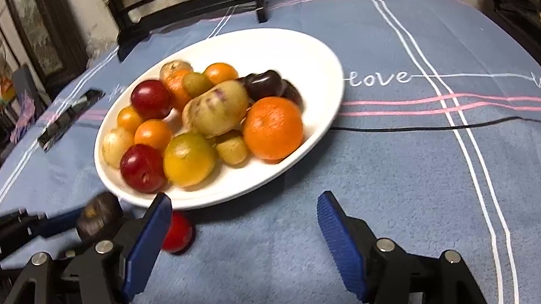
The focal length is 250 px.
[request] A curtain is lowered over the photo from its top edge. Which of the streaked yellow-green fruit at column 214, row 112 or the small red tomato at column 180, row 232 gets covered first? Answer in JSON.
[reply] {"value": "the streaked yellow-green fruit"}
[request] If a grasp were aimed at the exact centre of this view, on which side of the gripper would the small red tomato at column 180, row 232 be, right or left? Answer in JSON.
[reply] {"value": "left"}
